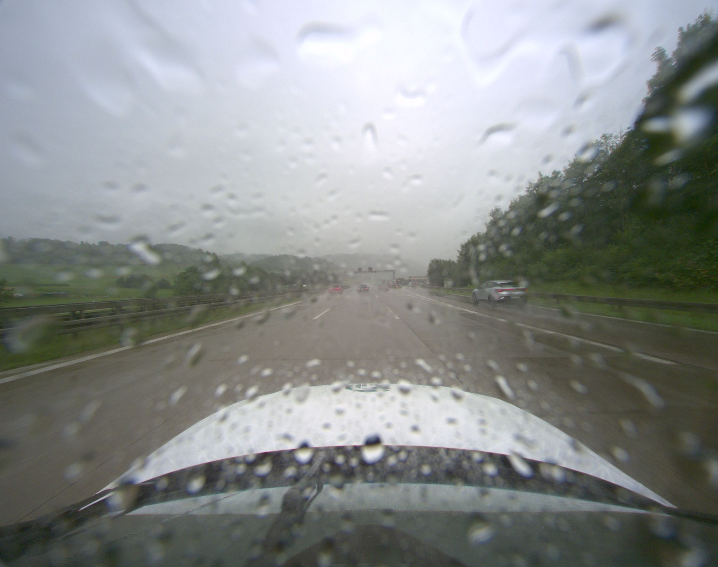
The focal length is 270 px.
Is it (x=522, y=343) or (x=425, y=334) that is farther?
(x=425, y=334)

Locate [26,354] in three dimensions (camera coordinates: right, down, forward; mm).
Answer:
(-7453, 1579, 5929)

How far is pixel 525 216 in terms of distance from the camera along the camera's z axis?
3847 centimetres

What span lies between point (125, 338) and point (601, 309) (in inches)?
729

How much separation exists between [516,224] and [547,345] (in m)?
36.3

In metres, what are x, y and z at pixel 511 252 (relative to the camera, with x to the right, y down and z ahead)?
(19.71, -3.84, 36.00)

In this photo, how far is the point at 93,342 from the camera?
23.6 ft

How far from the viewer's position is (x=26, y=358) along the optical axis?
18.9ft

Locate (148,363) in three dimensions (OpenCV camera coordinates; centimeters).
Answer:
(-457, 170, 568)

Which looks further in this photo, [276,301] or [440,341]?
[276,301]

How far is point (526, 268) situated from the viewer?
2753 centimetres

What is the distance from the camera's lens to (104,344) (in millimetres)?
7296

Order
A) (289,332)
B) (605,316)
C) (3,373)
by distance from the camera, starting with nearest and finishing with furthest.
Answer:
(3,373), (289,332), (605,316)

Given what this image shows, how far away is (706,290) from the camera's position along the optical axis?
1233 centimetres

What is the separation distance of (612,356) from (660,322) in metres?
6.40

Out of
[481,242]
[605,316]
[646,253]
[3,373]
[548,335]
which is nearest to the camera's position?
[3,373]

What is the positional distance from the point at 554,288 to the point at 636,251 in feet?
19.1

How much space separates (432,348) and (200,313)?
10.8 metres

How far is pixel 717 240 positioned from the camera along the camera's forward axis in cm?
1329

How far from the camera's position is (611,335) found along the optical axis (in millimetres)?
7268

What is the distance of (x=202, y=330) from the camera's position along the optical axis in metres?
10.1

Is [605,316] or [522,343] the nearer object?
[522,343]

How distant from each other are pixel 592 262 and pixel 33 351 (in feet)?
96.2
